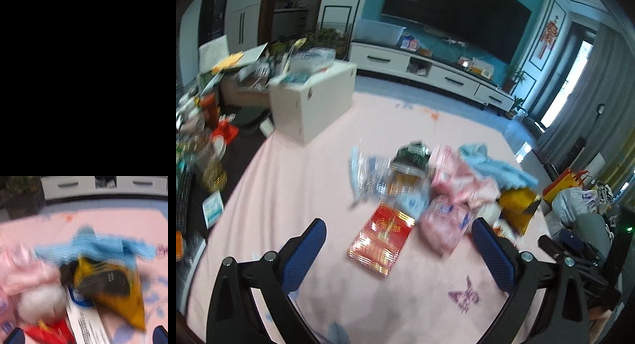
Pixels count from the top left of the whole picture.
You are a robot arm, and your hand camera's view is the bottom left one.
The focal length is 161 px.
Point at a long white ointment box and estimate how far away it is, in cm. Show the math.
Position in the image: (92, 335)
Edge pixels: (72, 330), (101, 321)
Size in the image = √((101 − 72)² + (330 − 321)²) = 30 px
Physical size ≈ 4.1 cm
Depth = focal length × physical size / size in the image = 161 × 4.1 / 30 = 22.0 cm
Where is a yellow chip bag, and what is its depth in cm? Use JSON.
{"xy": [118, 294], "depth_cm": 17.8}
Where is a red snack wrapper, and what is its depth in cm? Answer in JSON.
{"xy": [53, 338], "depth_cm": 16.2}
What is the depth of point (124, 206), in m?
1.537
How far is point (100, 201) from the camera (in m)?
1.682
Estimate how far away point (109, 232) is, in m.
0.397
